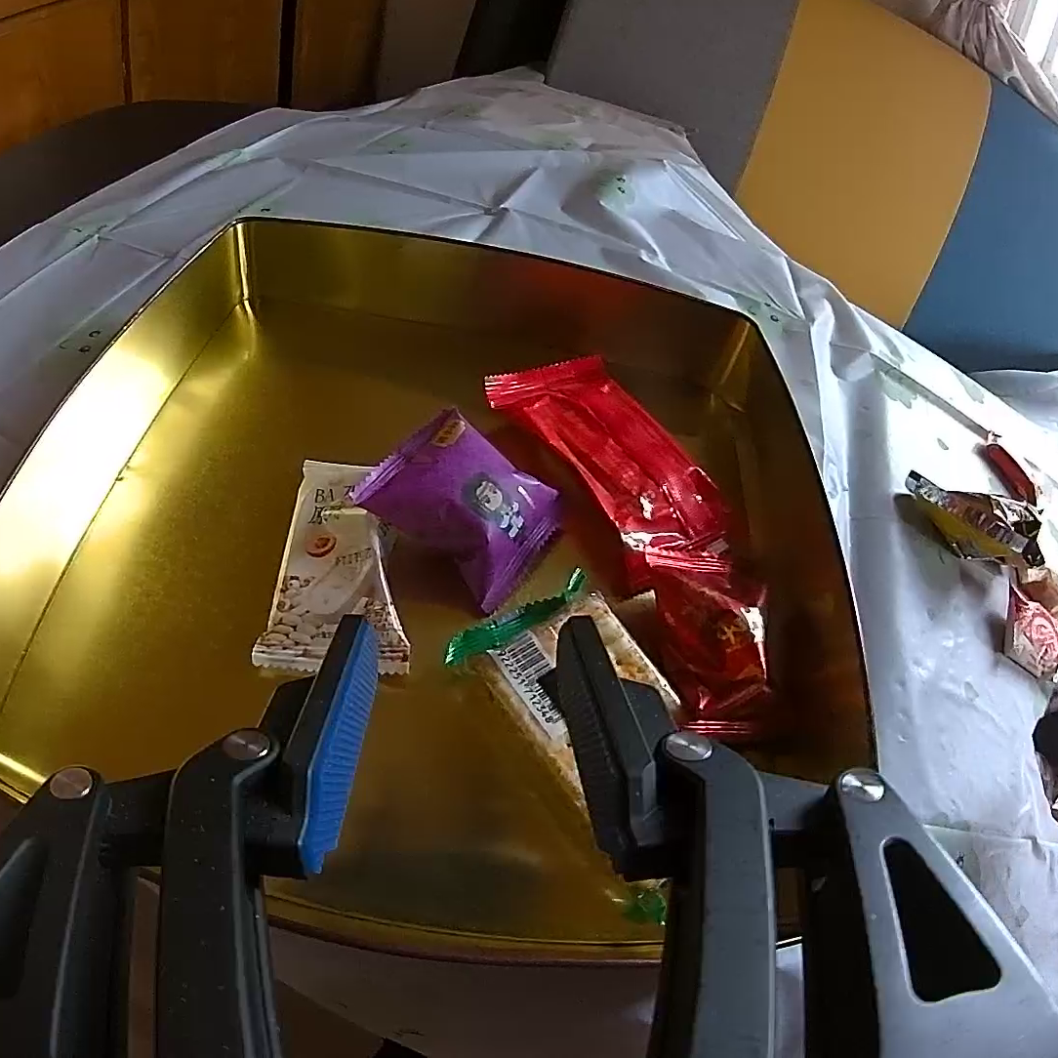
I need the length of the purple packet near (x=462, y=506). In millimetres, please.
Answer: about 63mm
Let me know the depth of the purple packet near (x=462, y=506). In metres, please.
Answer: about 0.195m
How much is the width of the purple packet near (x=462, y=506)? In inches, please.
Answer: about 1.6in
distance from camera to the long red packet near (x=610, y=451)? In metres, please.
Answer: about 0.238m
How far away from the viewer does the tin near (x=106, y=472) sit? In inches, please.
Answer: about 8.4in
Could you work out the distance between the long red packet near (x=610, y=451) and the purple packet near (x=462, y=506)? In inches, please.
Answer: about 3.0in
